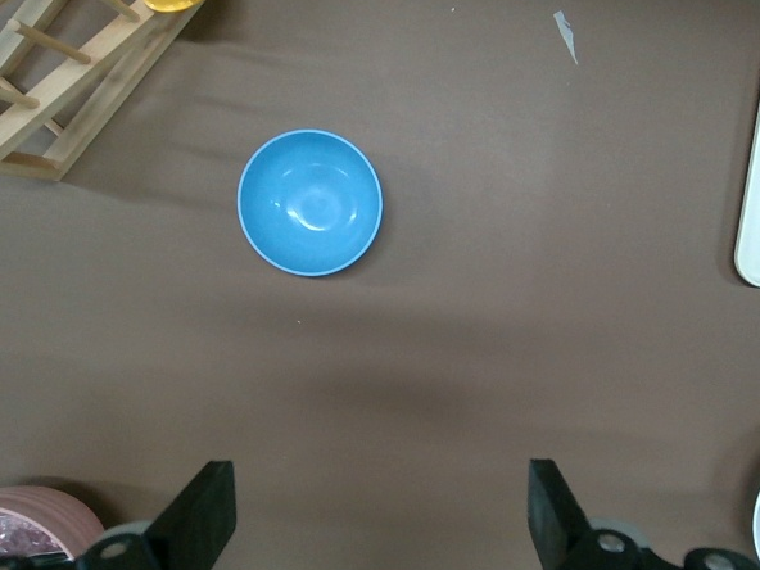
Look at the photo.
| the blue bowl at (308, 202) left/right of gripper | Left |
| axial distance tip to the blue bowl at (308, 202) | 13.5 in |
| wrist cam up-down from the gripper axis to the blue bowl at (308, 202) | 4.4 in up |
